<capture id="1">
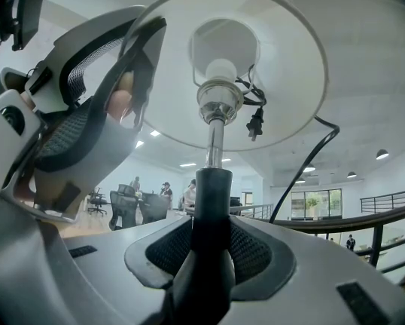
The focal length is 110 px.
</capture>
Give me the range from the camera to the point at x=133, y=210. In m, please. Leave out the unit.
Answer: 1.57
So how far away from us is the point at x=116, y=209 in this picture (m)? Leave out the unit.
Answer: 1.47
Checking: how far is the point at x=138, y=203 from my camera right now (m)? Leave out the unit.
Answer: 1.61
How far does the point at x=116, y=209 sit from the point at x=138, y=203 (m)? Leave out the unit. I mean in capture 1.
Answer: 0.37
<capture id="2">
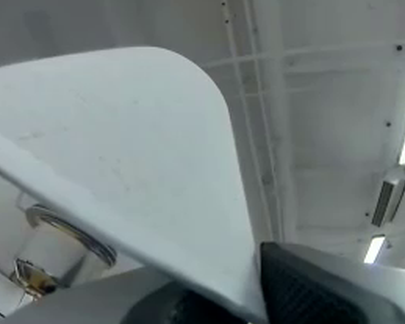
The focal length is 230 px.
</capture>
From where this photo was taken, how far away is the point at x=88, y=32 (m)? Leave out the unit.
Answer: 2.31
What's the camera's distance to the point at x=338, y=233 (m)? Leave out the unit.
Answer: 3.66
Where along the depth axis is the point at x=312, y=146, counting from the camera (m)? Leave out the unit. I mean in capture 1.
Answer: 3.35
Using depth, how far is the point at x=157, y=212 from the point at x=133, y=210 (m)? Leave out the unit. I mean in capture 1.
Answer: 0.45
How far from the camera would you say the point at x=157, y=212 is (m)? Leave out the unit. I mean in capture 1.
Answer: 1.49
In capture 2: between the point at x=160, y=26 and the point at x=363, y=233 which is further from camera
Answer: point at x=363, y=233
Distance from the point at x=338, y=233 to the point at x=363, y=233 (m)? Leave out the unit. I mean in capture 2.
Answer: 0.46
